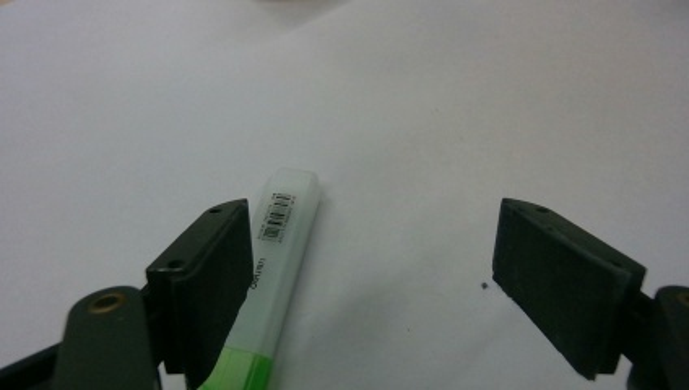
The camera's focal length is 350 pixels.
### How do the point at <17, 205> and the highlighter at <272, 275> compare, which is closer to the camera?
The highlighter at <272, 275>.

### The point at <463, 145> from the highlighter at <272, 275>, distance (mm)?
119 millimetres.

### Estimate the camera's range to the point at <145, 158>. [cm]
19.9 centimetres.

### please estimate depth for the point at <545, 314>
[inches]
3.1 inches.

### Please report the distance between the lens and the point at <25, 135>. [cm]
21.6 centimetres.

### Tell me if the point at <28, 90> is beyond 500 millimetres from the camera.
Nope.

